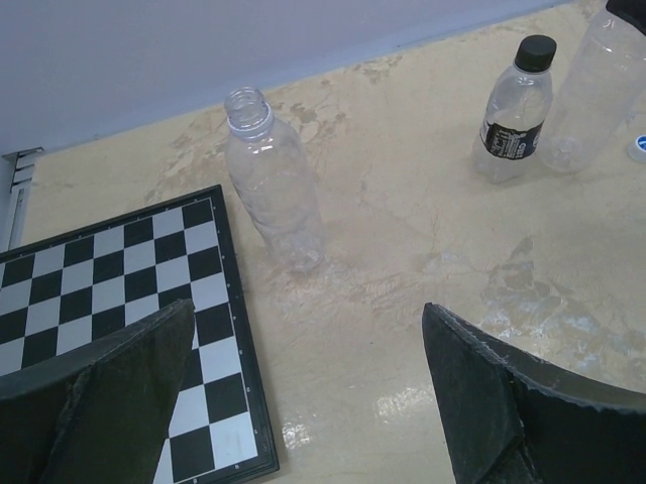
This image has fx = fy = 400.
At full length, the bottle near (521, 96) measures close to 6.0 inches.
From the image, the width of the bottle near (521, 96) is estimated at 2.2 inches.
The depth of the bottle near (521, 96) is 14.1 inches.
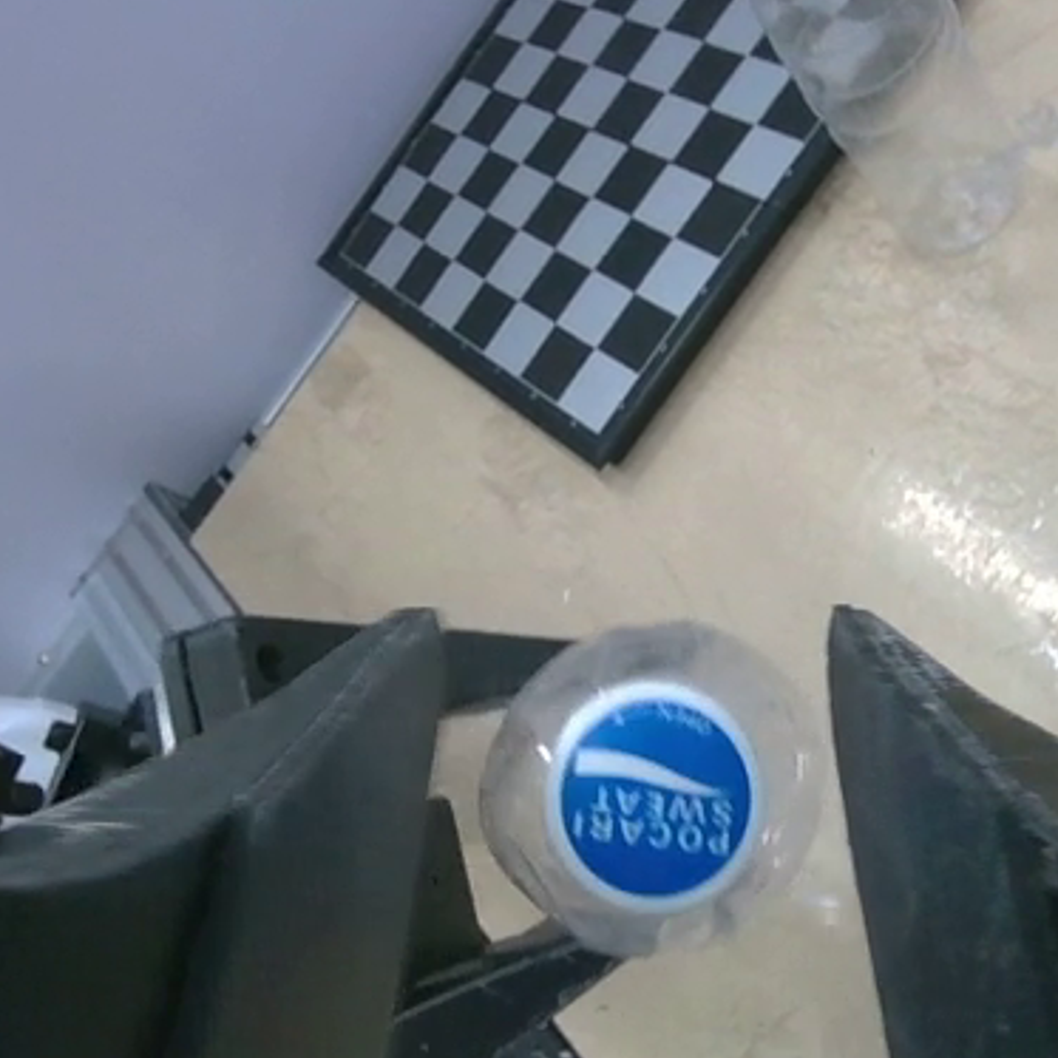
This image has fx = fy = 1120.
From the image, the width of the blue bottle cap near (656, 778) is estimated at 1.0 inches.
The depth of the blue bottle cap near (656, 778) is 5.5 inches.
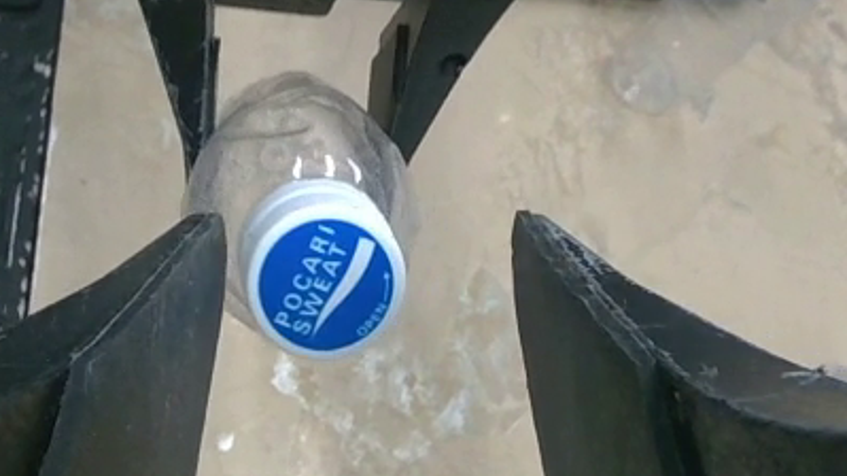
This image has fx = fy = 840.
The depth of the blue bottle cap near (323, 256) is 5.9 inches.
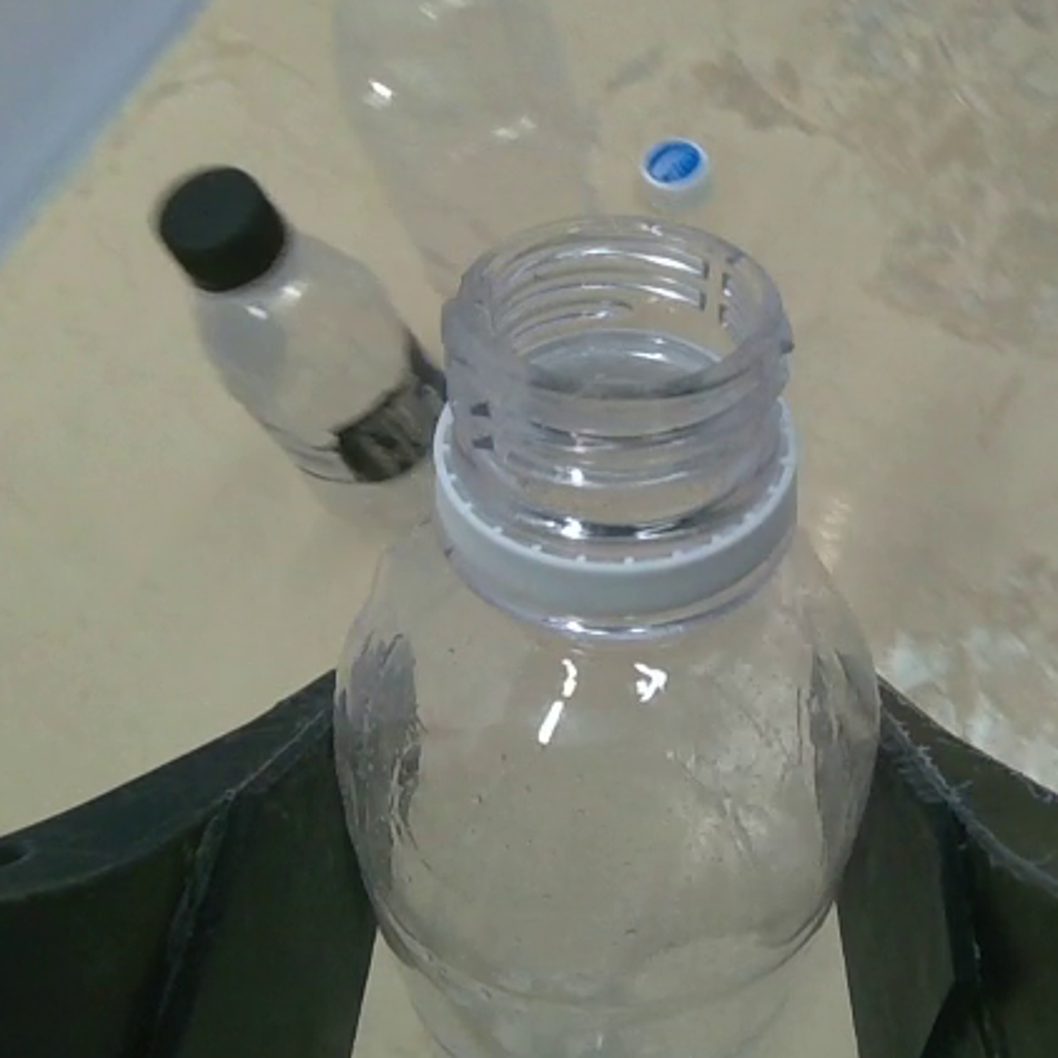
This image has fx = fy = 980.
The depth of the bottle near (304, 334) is 11.0 inches.
